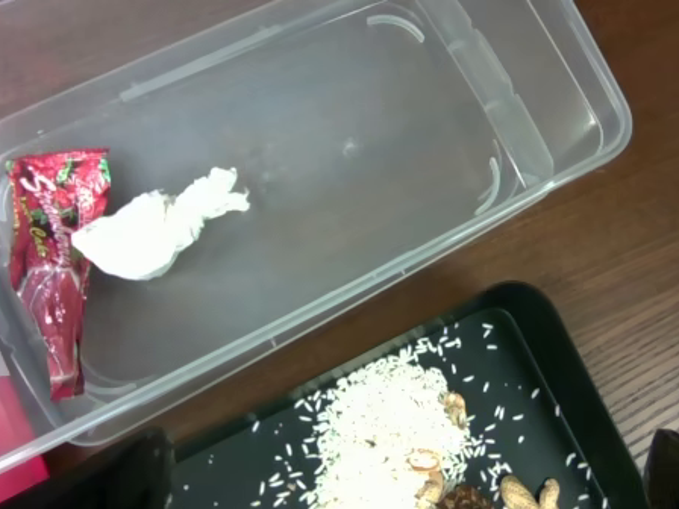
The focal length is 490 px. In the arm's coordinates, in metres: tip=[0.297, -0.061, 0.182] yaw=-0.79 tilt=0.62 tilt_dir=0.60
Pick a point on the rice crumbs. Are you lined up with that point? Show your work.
Rice crumbs: at (376, 440)
Spot straight below the gripper: (367, 392)
Offset right in the picture ≈ 0.006 m
Offset up in the picture ≈ -0.027 m
Picture right, in the arm's axes = (cos(yaw), sin(yaw)) = (cos(-0.79), sin(-0.79)) = (0.704, -0.710)
Picture up, in the arm's axes = (-sin(yaw), cos(yaw)) = (0.710, 0.704)
Move = offset right · picture right + offset up · picture up = 0.006 · (0.704, -0.710) + (-0.027) · (0.710, 0.704) = (-0.015, -0.023) m
Target = tip + move = (0.297, -0.061) + (-0.015, -0.023) = (0.282, -0.084) m
Length of the move = √((-0.015)² + (-0.023)²) = 0.027 m
Lined up (within 0.02 m)? 0.027 ≥ 0.02, so no
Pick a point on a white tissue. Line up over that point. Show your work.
White tissue: at (156, 229)
Spot straight below the gripper: (367, 392)
Offset right in the picture ≈ -0.110 m
Offset up in the picture ≈ 0.082 m
Picture right, in the arm's axes = (cos(yaw), sin(yaw)) = (cos(-0.79), sin(-0.79)) = (0.704, -0.710)
Picture up, in the arm's axes = (-sin(yaw), cos(yaw)) = (0.710, 0.704)
Move = offset right · picture right + offset up · picture up = -0.110 · (0.704, -0.710) + 0.082 · (0.710, 0.704) = (-0.019, 0.136) m
Target = tip + move = (0.297, -0.061) + (-0.019, 0.136) = (0.278, 0.075) m
Length of the move = √((-0.019)² + 0.136²) = 0.137 m
Already lined up (within 0.02 m)? 0.137 ≥ 0.02, so no
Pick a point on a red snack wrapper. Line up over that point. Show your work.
Red snack wrapper: at (52, 249)
Spot straight below the gripper: (367, 392)
Offset right in the picture ≈ -0.172 m
Offset up in the picture ≈ 0.075 m
Picture right, in the arm's axes = (cos(yaw), sin(yaw)) = (cos(-0.79), sin(-0.79)) = (0.704, -0.710)
Picture up, in the arm's axes = (-sin(yaw), cos(yaw)) = (0.710, 0.704)
Move = offset right · picture right + offset up · picture up = -0.172 · (0.704, -0.710) + 0.075 · (0.710, 0.704) = (-0.068, 0.175) m
Target = tip + move = (0.297, -0.061) + (-0.068, 0.175) = (0.229, 0.114) m
Length of the move = √((-0.068)² + 0.175²) = 0.188 m
Already lined up (within 0.02 m)? 0.188 ≥ 0.02, so no
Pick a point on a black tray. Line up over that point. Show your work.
Black tray: at (573, 402)
Spot straight below the gripper: (367, 392)
Offset right in the picture ≈ 0.115 m
Offset up in the picture ≈ -0.005 m
Picture right, in the arm's axes = (cos(yaw), sin(yaw)) = (cos(-0.79), sin(-0.79)) = (0.704, -0.710)
Picture up, in the arm's axes = (-sin(yaw), cos(yaw)) = (0.710, 0.704)
Move = offset right · picture right + offset up · picture up = 0.115 · (0.704, -0.710) + (-0.005) · (0.710, 0.704) = (0.077, -0.085) m
Target = tip + move = (0.297, -0.061) + (0.077, -0.085) = (0.374, -0.146) m
Length of the move = √(0.077² + (-0.085)²) = 0.115 m
Already lined up (within 0.02 m)? 0.115 ≥ 0.02, so no
